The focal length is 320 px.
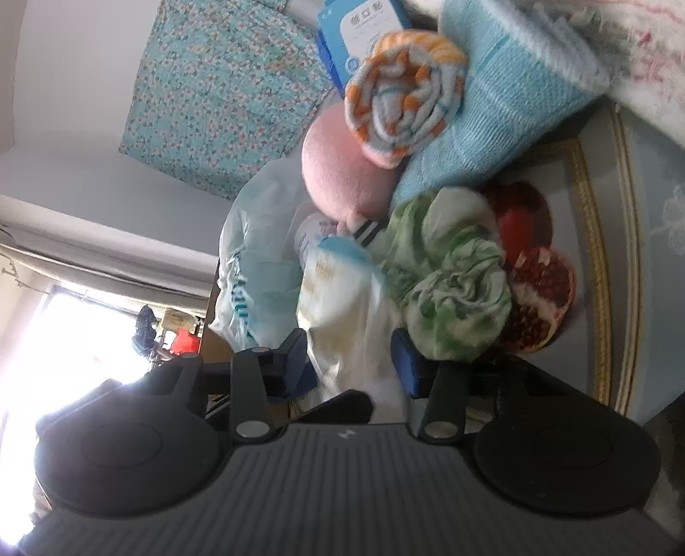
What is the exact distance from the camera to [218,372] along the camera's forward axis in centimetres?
8.1

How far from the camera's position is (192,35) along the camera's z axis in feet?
4.517

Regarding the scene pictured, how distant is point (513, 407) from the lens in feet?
0.202

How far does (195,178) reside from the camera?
2.190 m

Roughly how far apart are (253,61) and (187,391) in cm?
203.5

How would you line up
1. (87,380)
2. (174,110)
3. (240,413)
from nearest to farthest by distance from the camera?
(240,413) < (174,110) < (87,380)

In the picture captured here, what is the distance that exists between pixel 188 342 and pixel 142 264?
960 mm

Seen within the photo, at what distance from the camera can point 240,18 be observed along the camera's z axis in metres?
1.324

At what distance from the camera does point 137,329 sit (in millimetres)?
2473

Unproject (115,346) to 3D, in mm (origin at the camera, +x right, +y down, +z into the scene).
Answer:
(-2431, 857, 2620)

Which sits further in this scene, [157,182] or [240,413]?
[157,182]

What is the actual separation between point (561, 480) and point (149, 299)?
94.34 inches

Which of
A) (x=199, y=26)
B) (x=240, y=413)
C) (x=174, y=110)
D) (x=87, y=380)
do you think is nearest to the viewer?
(x=240, y=413)

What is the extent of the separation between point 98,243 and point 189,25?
1.545 m

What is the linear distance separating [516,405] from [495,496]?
2.8cm

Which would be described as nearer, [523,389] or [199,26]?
[523,389]

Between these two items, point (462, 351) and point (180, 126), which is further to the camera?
point (180, 126)

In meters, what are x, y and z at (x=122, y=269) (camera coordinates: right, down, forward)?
(-1.553, 0.033, 1.812)

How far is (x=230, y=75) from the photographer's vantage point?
163.3 cm

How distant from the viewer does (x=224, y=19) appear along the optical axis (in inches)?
51.79

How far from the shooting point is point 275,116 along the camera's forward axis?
1887 millimetres

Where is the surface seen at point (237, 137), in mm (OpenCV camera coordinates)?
(-751, -872, 1979)

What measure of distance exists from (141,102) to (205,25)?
73.5 centimetres
